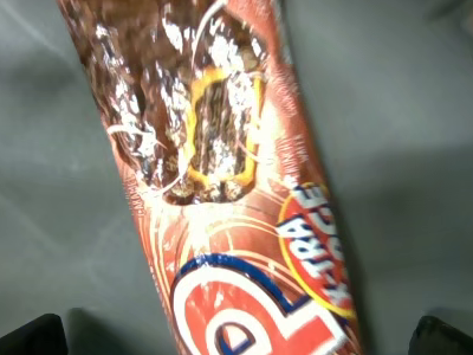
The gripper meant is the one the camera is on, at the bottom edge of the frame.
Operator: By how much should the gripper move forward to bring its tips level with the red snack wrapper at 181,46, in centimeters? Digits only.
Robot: 1.7
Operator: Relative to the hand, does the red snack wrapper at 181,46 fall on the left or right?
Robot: left
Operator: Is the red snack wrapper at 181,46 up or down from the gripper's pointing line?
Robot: up
